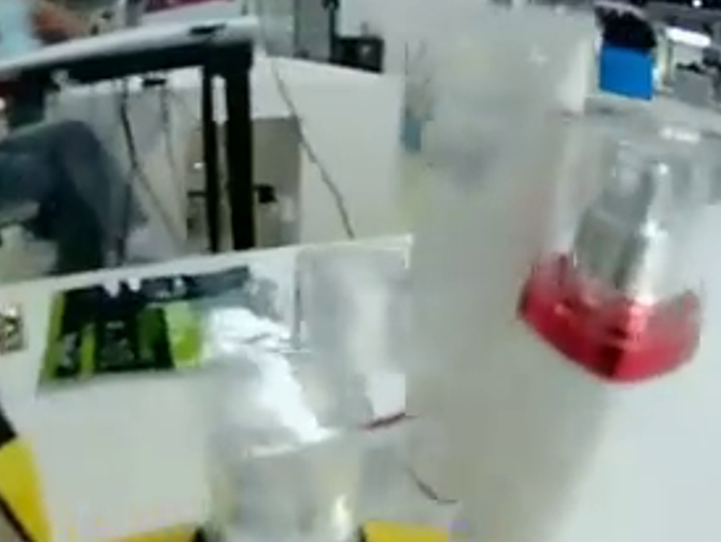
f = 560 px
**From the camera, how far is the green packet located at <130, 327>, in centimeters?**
about 32.2 centimeters

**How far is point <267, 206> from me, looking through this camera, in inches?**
about 79.5 inches

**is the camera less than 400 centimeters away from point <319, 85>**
yes

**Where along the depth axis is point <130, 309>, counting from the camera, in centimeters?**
about 34.1 centimeters

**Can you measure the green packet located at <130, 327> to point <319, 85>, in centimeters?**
about 171.1 centimeters

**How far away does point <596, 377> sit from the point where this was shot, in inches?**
about 4.0 inches

